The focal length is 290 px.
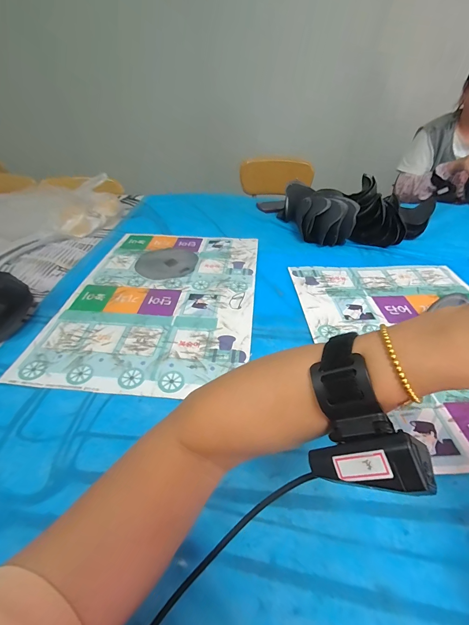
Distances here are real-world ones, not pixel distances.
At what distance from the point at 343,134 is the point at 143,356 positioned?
240.2cm

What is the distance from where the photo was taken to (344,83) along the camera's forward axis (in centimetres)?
200.0

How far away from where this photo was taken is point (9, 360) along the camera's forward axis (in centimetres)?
49.3

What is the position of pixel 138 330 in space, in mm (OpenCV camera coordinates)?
(-180, 34, 547)

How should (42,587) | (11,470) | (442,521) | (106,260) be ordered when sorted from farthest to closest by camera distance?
(106,260)
(11,470)
(442,521)
(42,587)

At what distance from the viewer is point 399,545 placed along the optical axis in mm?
301

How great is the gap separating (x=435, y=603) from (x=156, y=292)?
0.60 meters

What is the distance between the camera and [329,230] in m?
0.76

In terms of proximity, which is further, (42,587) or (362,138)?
(362,138)

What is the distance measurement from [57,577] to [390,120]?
2.71m

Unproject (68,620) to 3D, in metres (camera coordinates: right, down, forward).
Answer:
(-0.092, 0.171, 0.162)

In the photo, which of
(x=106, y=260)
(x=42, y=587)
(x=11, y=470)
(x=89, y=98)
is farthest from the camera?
(x=89, y=98)

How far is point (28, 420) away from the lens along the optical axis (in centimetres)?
41.4

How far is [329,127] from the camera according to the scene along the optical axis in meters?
2.17

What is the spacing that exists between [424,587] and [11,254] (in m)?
1.03

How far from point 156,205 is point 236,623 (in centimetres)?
110.4

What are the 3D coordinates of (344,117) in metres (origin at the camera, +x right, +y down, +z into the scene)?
(0.805, -1.421, 2.119)

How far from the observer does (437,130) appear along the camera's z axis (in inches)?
47.32

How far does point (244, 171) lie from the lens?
4.835 ft

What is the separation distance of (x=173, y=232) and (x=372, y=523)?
2.808 feet

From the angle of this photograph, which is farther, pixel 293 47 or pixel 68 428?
pixel 293 47

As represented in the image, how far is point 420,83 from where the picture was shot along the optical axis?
74.90 inches

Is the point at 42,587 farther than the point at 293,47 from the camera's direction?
No
